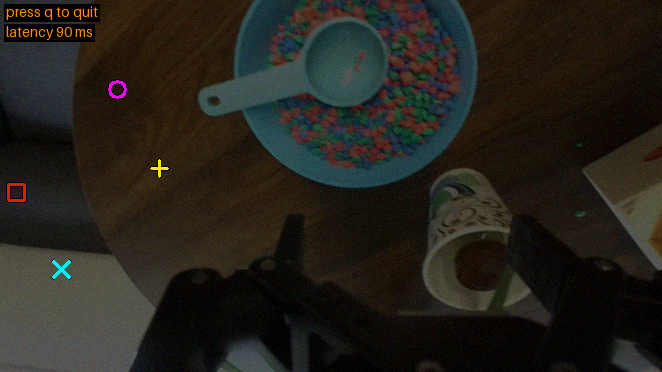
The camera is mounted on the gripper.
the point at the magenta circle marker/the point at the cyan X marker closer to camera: The point at the magenta circle marker
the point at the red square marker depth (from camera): 38.8 inches
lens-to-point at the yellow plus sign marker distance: 16.5 inches
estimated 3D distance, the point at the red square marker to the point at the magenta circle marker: 34.4 inches
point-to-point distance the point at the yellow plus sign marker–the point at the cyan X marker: 33.2 inches
